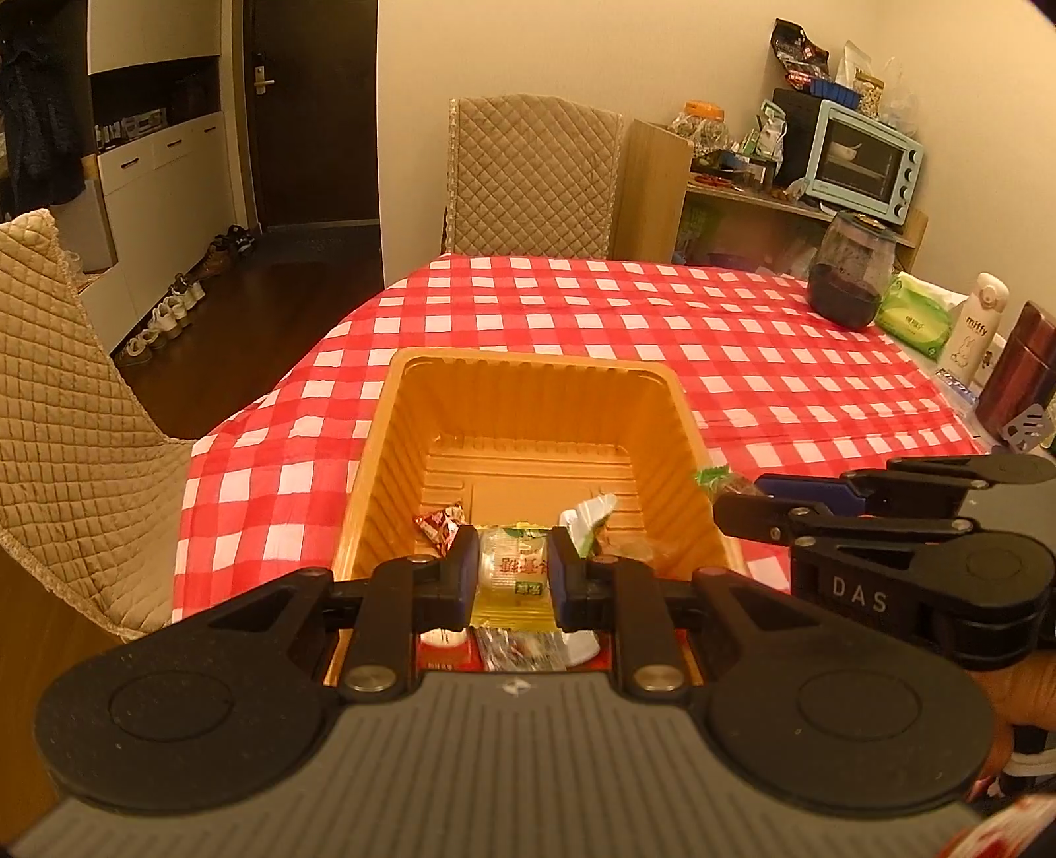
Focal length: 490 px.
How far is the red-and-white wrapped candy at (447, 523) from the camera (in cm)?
32.7
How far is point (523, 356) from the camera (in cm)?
36.5
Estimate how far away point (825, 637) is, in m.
0.06
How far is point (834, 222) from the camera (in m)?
0.57
